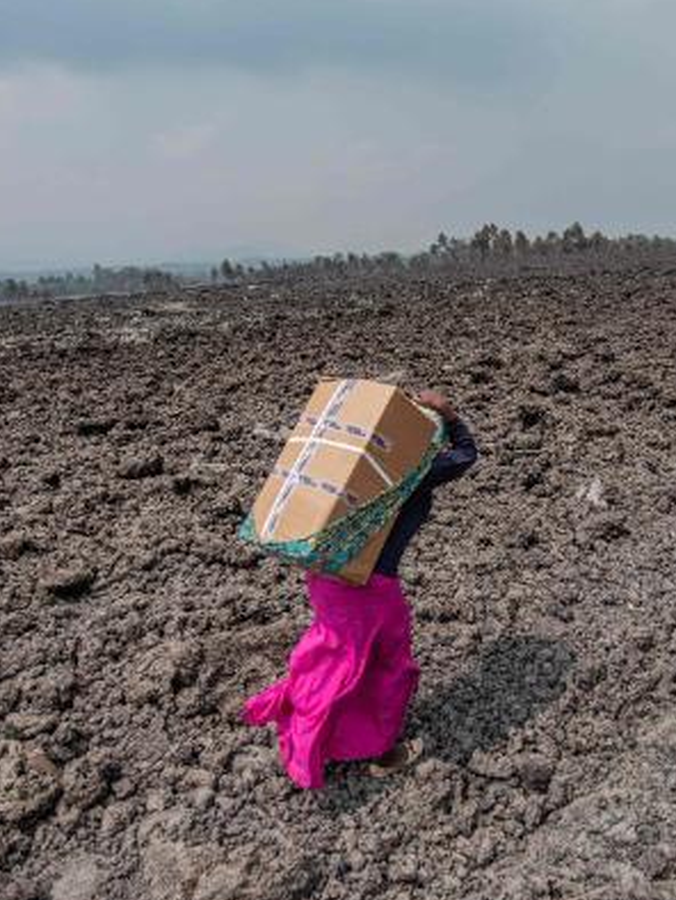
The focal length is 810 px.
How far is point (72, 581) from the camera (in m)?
5.254
